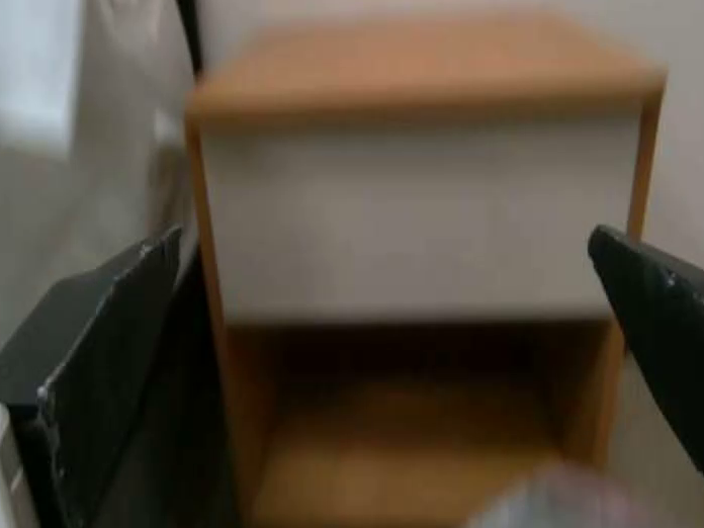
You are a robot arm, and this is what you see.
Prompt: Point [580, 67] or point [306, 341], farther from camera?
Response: Comparing how far point [580, 67] and point [306, 341] are from the camera, the farther is point [306, 341].

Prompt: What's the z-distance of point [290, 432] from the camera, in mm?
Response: The estimated depth of point [290, 432] from the camera is 668 mm.

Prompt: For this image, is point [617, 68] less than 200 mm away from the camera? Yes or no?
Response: no

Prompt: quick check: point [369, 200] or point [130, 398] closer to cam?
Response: Of point [369, 200] and point [130, 398], the lower depth value goes to point [130, 398].

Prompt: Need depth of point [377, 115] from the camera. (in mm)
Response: Point [377, 115] lies at roughly 386 mm from the camera.

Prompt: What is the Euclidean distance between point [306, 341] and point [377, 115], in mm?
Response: A straight line from point [306, 341] to point [377, 115] would be 461 mm long.

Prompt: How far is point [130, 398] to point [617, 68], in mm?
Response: The 3D distance between point [130, 398] and point [617, 68] comes to 400 mm.

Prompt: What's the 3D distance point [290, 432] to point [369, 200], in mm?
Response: As the crow flies, point [290, 432] to point [369, 200] is 335 mm.

